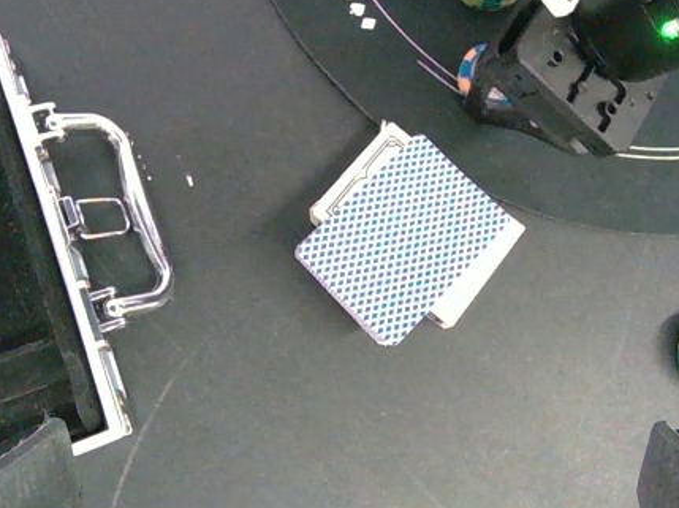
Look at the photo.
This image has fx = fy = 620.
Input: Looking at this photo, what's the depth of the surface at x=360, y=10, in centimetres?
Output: It's about 35.0 centimetres away.
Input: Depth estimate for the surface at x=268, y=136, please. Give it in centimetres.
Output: Maybe 33.3 centimetres.
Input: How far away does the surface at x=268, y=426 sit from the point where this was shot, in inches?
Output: Somewhere near 12.0 inches.
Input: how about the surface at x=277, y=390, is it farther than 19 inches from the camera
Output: No
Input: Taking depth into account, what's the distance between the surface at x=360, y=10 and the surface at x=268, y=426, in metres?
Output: 0.232 metres or so.
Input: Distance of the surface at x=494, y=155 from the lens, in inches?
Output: Looks like 13.4 inches.
